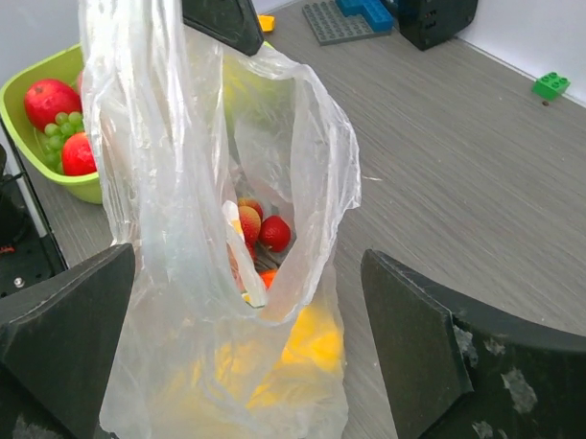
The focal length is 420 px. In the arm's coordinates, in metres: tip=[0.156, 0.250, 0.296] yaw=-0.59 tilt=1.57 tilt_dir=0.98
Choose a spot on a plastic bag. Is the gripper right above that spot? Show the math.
Plastic bag: pixel (217, 123)
Going straight down, the gripper lands at: (274, 431)
Error right in the image ≈ -0.024 m
Error up in the image ≈ 0.138 m
Image right, in the arm's axes = (cos(yaw), sin(yaw)) = (cos(-0.59), sin(-0.59)) = (0.831, -0.556)
Image up, in the arm's axes = (-sin(yaw), cos(yaw)) = (0.556, 0.831)
Move = error right · image right + error up · image up = -0.024 · (0.831, -0.556) + 0.138 · (0.556, 0.831) = (0.057, 0.128) m
Target = tip + move = (0.156, 0.250) + (0.057, 0.128) = (0.213, 0.378) m
Distance to move = √(0.057² + 0.128²) = 0.140 m
Lined up (within 0.02 m)? 0.140 ≥ 0.02, so no
